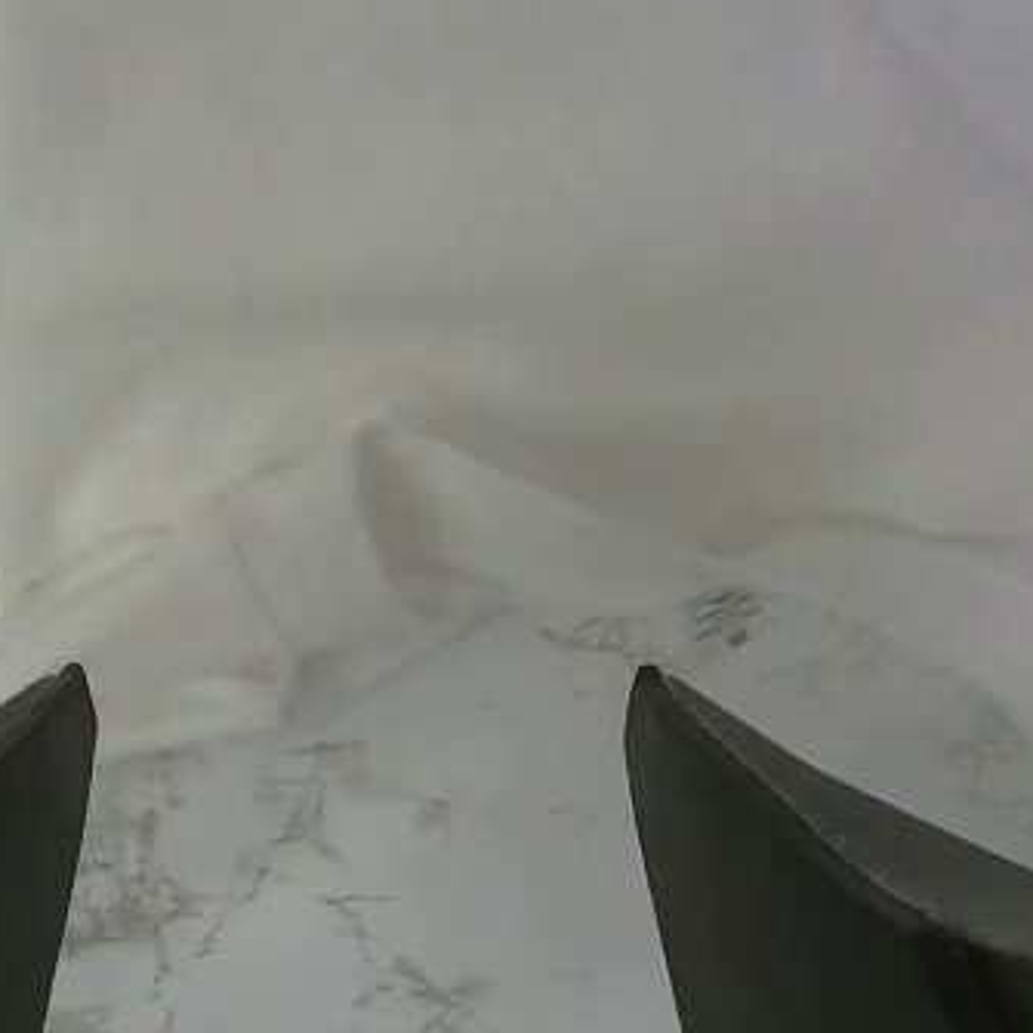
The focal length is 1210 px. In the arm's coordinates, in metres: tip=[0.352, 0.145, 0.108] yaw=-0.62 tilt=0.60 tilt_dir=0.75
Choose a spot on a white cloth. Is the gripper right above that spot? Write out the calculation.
White cloth: pixel (448, 232)
Spot straight below the gripper: (293, 519)
Offset right in the image: about 0.031 m
Offset up in the image: about 0.055 m
Image right, in the arm's axes = (cos(yaw), sin(yaw)) = (cos(-0.62), sin(-0.62)) = (0.814, -0.581)
Image up, in the arm's axes = (-sin(yaw), cos(yaw)) = (0.581, 0.814)
Move = offset right * image right + offset up * image up = 0.031 * (0.814, -0.581) + 0.055 * (0.581, 0.814) = (0.057, 0.027) m
New position = tip + move = (0.352, 0.145) + (0.057, 0.027) = (0.409, 0.172) m
Length of the move = sqrt(0.057^2 + 0.027^2) = 0.063 m
Lined up (within 0.02 m)? 0.063 >= 0.02, so no
